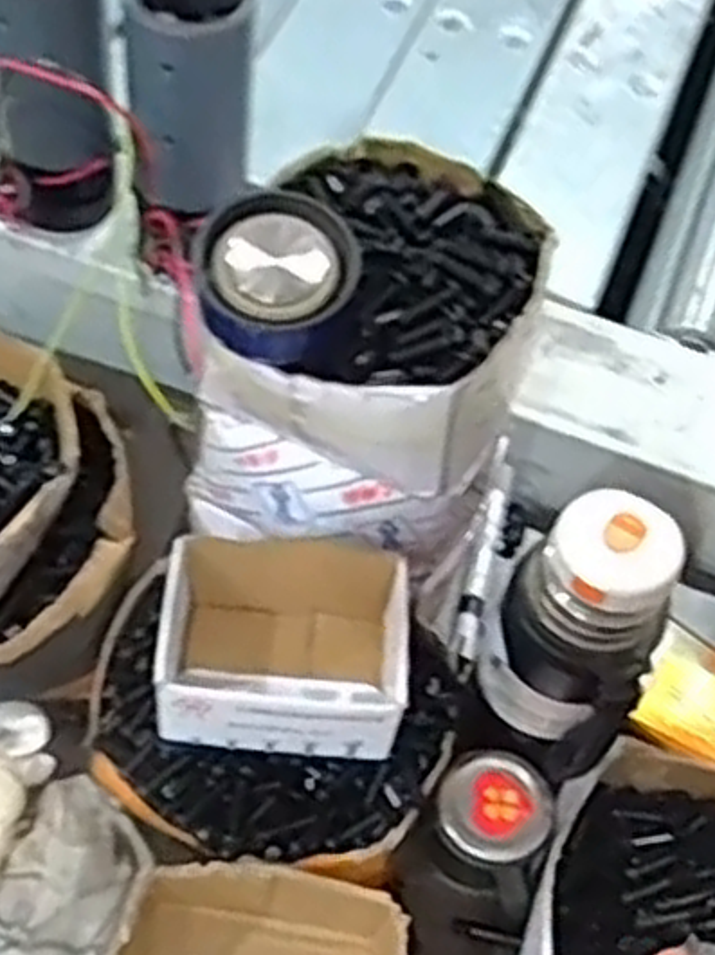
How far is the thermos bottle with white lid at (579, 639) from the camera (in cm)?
60.6
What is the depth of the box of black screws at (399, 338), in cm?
63.5
